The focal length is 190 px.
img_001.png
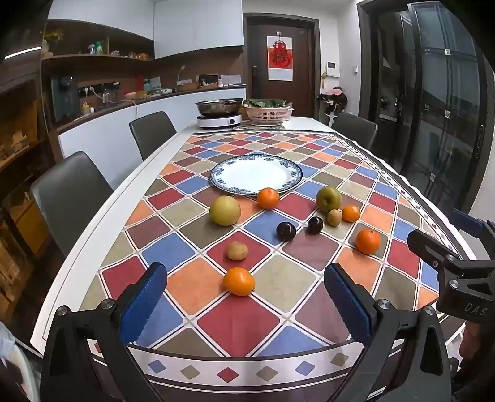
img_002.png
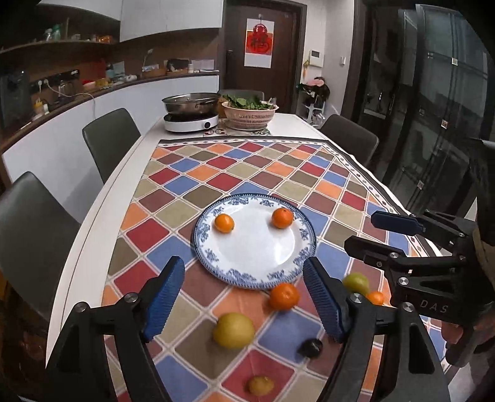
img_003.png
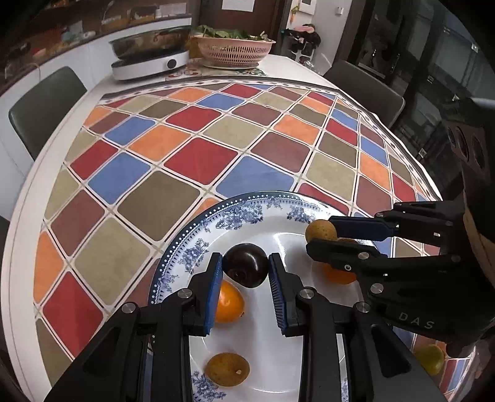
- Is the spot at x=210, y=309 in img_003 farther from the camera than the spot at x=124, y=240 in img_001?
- no
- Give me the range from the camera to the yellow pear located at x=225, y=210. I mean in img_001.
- 288 mm
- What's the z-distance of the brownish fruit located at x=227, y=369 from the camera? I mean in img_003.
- 87 mm
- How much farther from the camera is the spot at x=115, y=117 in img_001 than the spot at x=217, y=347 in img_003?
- 840 mm
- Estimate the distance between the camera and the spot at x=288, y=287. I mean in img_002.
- 235 mm
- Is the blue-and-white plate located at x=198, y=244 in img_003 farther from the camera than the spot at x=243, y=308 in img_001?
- no
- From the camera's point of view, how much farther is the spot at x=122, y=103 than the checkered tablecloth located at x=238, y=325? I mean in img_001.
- 864 mm
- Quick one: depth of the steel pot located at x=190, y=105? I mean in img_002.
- 683 mm
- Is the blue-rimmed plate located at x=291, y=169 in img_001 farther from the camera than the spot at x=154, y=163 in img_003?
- yes
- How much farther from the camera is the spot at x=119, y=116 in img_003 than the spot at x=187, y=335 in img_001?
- 97 mm
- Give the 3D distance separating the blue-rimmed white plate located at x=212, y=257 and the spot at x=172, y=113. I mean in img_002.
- 685 mm
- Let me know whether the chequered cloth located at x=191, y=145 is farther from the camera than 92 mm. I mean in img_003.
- yes
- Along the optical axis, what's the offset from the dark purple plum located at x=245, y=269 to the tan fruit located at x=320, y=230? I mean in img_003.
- 29 mm
